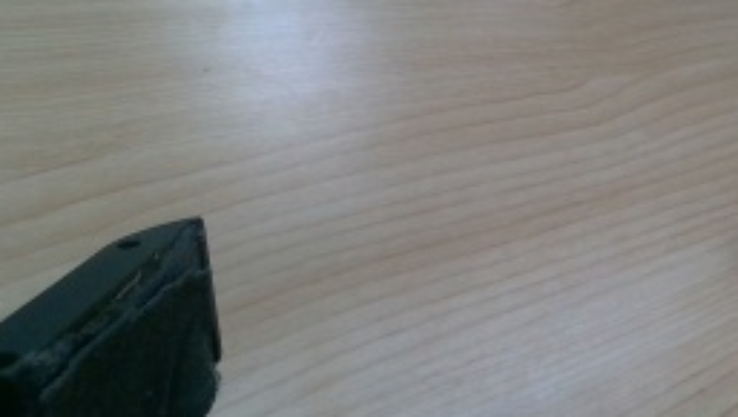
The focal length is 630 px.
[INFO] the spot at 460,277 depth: 158 mm
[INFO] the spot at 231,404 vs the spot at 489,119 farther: the spot at 489,119
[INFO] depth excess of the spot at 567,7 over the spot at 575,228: 84 mm
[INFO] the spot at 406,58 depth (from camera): 219 mm
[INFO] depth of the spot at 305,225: 166 mm
